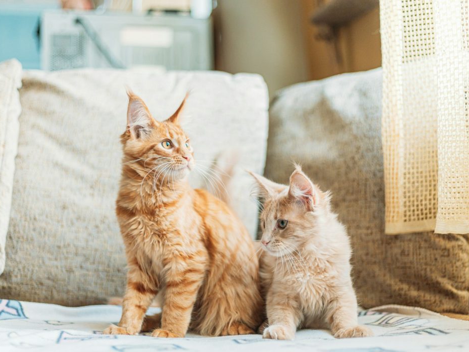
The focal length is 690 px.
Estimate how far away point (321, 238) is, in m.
0.94
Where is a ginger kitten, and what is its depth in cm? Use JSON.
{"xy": [179, 240], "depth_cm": 91.7}
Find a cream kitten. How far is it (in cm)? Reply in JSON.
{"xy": [304, 261], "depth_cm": 93.2}
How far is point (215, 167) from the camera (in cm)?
112.3
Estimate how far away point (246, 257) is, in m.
0.97
